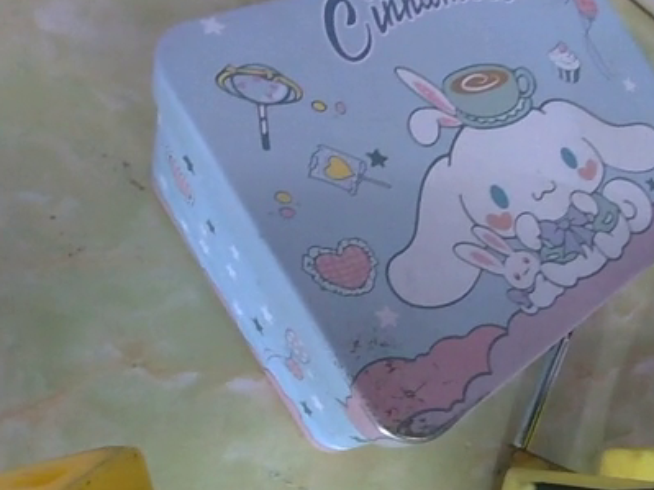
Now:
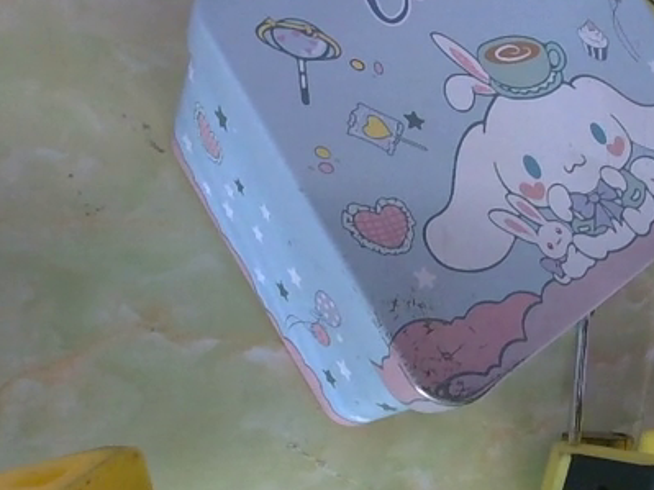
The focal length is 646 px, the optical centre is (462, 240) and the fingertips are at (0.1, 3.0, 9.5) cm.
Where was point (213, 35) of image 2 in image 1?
[173, 87]
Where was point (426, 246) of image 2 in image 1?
[389, 285]
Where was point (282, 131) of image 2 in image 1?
[242, 179]
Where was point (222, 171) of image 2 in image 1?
[195, 211]
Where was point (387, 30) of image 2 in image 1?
[350, 68]
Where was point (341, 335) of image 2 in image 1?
[311, 371]
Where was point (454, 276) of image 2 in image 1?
[418, 313]
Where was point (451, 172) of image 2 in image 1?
[415, 208]
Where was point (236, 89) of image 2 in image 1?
[197, 138]
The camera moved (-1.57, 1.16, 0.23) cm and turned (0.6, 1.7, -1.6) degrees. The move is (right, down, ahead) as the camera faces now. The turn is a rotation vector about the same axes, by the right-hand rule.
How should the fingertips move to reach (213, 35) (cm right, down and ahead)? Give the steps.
In image 1: (173, 87)
Lens distortion: small
Without the rotation = (173, 87) rotated by (-0.6, -1.7, 1.6) degrees = (155, 84)
Disparity in x = 155 - 213 = -58 px
Pixels from centre = 155 - 462 = -307 px
Depth = (focal length * move right - pixels from centre * move ahead) / disparity = (646 * (-1.57) - (-307) * 0.23) / (-58) = (-1014.22 - (-70.61)) / (-58) = -943.61 / (-58) = 16.3 cm
Right of the camera = (x - centre x) * depth / focal length = (213 - 462) * 16.3 / 646 = -6.3 cm
Down from the camera = (y - centre y) * depth / focal length = (35 - 240) * 16.3 / 646 = -5.2 cm
From the fingertips = (right, down, depth) - fingertips = (-6.3, -5.2, 16.3) - (0.1, 3.0, 9.5) = (-6.4, -8.2, 6.8) cm
Between the fingers? no
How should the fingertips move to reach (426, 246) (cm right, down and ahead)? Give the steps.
In image 1: (389, 285)
Lens distortion: small
Without the rotation = (389, 285) rotated by (-0.6, -1.7, 1.6) degrees = (368, 290)
Disparity in x = 368 - 426 = -58 px
Pixels from centre = 368 - 462 = -94 px
Depth = (focal length * move right - pixels from centre * move ahead) / disparity = (646 * (-1.57) - (-94) * 0.23) / (-58) = (-1014.22 - (-21.62)) / (-58) = -992.6 / (-58) = 17.1 cm
Right of the camera = (x - centre x) * depth / focal length = (426 - 462) * 17.1 / 646 = -1.0 cm
Down from the camera = (y - centre y) * depth / focal length = (246 - 240) * 17.1 / 646 = 0.2 cm
From the fingertips = (right, down, depth) - fingertips = (-1.0, 0.2, 17.1) - (0.1, 3.0, 9.5) = (-1.1, -2.8, 7.6) cm
Between the fingers? no
